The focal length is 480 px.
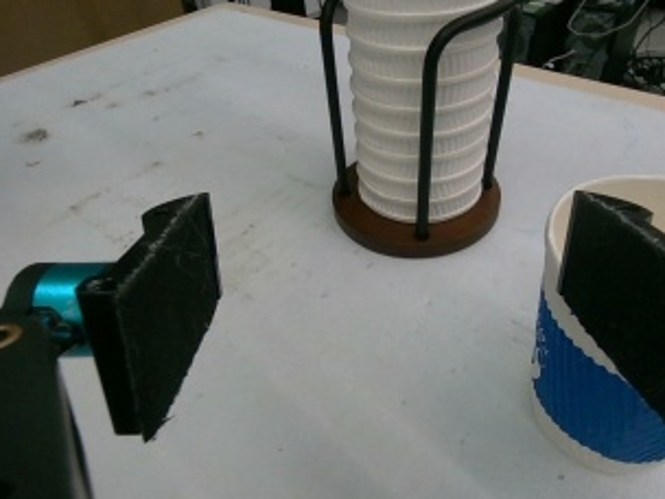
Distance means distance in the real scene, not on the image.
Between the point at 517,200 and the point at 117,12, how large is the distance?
195.7 centimetres

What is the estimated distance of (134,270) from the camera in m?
0.077

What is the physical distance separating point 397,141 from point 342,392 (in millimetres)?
127

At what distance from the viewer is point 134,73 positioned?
0.535 meters

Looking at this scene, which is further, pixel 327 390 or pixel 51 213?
pixel 51 213

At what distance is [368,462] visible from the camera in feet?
0.620

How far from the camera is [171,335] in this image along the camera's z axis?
3.47 inches

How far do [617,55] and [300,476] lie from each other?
1.797 metres

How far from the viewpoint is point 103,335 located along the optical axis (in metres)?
0.072

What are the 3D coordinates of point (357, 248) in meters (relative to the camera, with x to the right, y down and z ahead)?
(0.015, -0.001, 0.283)

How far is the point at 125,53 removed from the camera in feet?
1.926

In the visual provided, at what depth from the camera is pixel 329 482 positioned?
18.5cm

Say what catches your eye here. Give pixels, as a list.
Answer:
- cup [644, 421]

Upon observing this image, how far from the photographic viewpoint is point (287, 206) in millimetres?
320

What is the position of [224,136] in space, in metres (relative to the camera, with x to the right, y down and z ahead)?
(-0.090, -0.095, 0.402)

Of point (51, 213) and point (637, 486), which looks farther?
point (51, 213)
